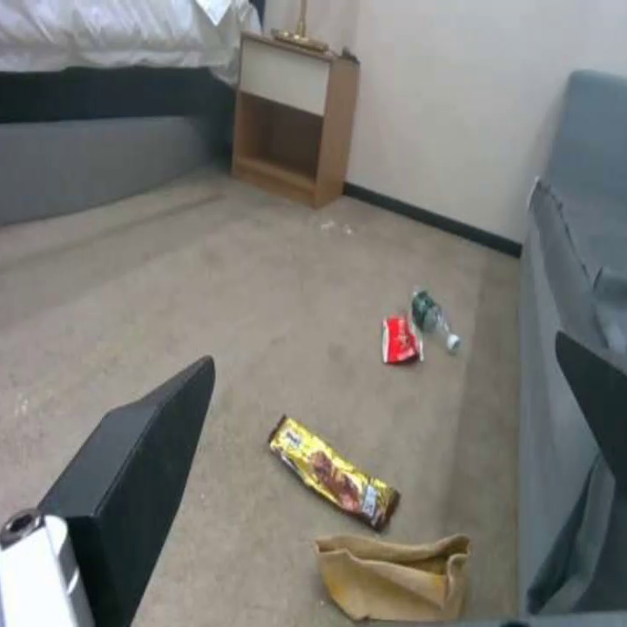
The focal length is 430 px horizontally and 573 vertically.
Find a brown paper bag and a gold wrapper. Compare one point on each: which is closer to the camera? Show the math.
Brown paper bag: at (377, 580), depth ≈ 49.1 cm
Gold wrapper: at (362, 495), depth ≈ 62.2 cm
Comparison: 49.1 < 62.2
Answer: brown paper bag
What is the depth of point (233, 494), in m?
0.586
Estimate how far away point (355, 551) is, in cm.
51.4
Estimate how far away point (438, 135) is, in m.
1.818
